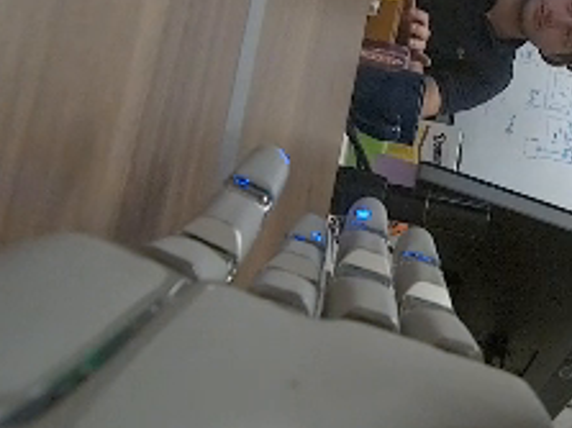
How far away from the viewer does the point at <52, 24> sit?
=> 6.1 inches.
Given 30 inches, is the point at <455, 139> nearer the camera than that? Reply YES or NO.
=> NO.
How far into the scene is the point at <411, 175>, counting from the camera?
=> 27.5 inches.
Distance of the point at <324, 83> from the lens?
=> 16.2 inches.
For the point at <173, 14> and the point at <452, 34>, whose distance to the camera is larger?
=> The point at <452, 34>.
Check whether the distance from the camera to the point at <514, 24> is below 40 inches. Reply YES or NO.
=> NO.
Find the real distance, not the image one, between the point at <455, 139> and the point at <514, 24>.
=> 24.2 inches.
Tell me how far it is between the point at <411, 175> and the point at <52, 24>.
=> 22.8 inches.
